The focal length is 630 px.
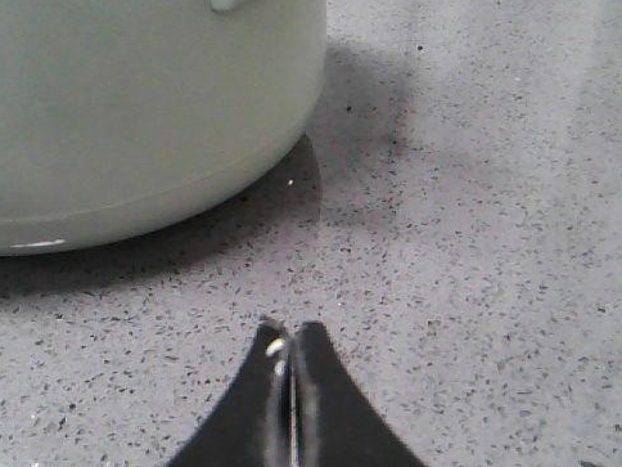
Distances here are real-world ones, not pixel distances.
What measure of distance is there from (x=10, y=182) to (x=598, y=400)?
0.20 m

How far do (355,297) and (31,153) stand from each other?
0.402ft

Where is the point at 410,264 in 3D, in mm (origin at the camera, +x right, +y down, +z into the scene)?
(39, 12, 251)

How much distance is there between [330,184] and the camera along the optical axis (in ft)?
0.95

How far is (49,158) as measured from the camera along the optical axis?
0.20 m

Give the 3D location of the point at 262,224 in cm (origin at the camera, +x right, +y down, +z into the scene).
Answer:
(-2.1, -0.4, 26.8)

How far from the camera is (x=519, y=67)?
1.275 feet

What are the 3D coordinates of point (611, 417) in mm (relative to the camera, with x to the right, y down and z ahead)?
(92, 56, 202)

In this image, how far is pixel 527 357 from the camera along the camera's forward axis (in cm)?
21.8

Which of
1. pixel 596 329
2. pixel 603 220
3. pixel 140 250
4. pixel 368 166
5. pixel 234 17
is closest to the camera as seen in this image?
pixel 234 17

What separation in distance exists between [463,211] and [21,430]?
189 millimetres

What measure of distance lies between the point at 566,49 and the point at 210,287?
0.985ft

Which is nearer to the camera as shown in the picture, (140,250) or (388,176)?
(140,250)

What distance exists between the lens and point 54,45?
17.8cm

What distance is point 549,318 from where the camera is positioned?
9.13 inches

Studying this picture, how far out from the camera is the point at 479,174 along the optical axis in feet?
0.98

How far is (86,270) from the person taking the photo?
0.24 m

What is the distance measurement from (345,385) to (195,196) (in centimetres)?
15.5

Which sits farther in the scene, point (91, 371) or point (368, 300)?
point (368, 300)

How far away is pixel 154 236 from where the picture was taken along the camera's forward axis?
0.26 metres

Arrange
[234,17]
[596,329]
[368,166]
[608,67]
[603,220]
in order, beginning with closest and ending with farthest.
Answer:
[234,17], [596,329], [603,220], [368,166], [608,67]

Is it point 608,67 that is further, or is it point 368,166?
point 608,67
